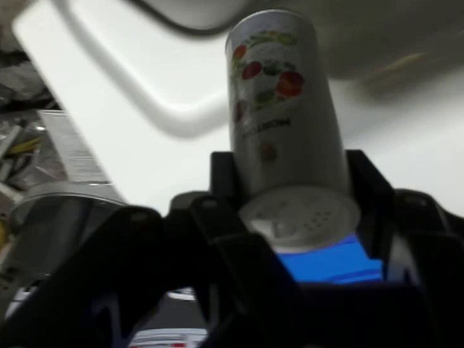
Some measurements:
In reality, the white container is 4 cm wide.
The real-world length of the white container comes to approximately 9 cm.
In camera coordinates, the white container has a depth of 15 cm.
